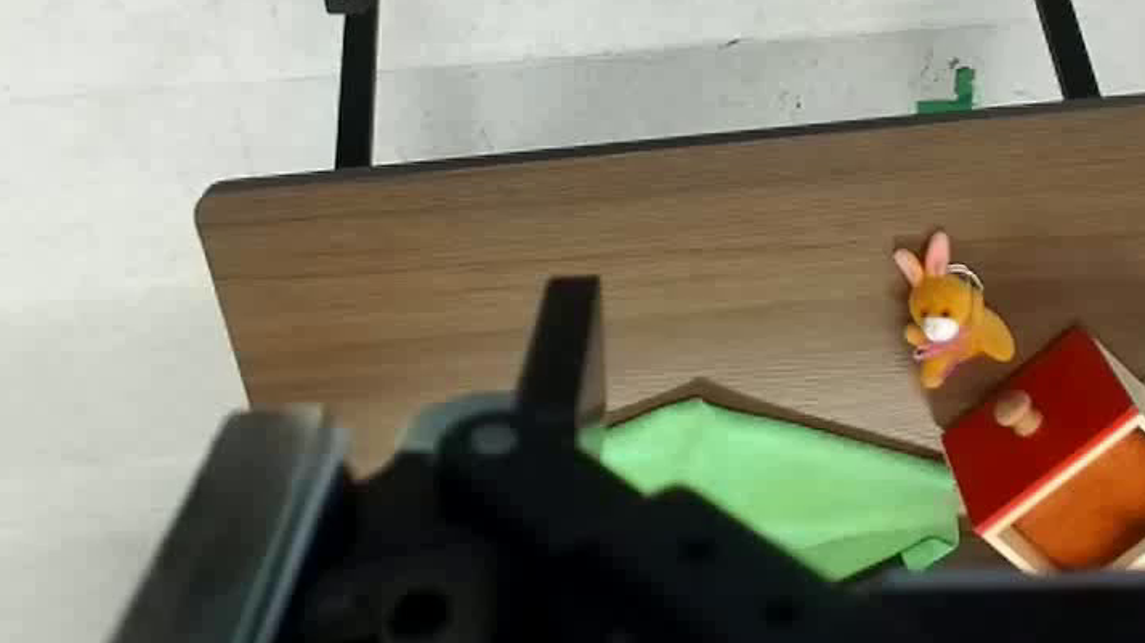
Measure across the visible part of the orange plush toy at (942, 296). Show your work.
Real size ≈ 6.6 cm
Opposite edges: (925, 250), (966, 358)
Apparent size = √((966 - 925)² + (358 - 250)²) = 116 px
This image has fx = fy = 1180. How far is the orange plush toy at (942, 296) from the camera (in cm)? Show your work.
Distance from the camera = focal length × real size / apparent size = 1180 × 6.6 / 116 = 67.1 cm
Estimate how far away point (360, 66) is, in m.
1.127
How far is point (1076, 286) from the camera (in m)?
0.702
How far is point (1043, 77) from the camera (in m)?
1.386
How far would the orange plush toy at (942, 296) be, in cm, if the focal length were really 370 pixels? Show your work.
Distance from the camera = focal length × real size / apparent size = 370 × 6.6 / 116 = 21.1 cm
